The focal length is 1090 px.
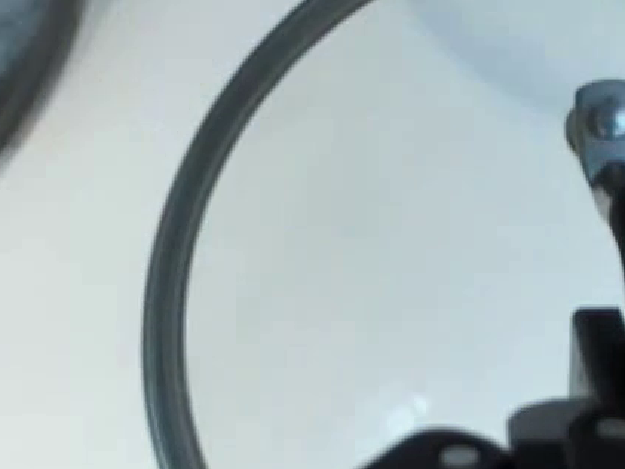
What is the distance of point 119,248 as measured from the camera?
31.7 centimetres

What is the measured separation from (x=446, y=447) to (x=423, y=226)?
0.202 m

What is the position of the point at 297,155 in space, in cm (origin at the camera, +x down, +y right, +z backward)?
(-2.2, -0.4, -31.3)

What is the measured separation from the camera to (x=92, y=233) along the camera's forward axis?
1.036 ft

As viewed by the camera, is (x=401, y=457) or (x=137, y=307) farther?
(x=137, y=307)

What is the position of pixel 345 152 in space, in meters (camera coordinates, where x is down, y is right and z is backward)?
(-0.023, 0.010, -0.313)

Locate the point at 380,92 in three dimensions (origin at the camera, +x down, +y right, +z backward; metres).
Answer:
(-0.040, 0.020, -0.310)

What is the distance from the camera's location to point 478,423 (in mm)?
333

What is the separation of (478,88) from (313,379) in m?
0.099

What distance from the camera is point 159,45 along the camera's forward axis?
0.306 meters

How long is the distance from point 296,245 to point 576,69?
9.6 centimetres

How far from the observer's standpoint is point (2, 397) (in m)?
0.325

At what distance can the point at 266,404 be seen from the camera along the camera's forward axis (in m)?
0.329

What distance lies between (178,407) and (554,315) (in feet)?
0.496

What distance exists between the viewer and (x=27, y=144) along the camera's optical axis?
311 millimetres

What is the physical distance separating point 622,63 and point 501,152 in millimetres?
44

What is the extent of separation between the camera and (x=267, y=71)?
0.211 metres

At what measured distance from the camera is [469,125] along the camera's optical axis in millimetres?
313

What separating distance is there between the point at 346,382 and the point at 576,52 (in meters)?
0.119
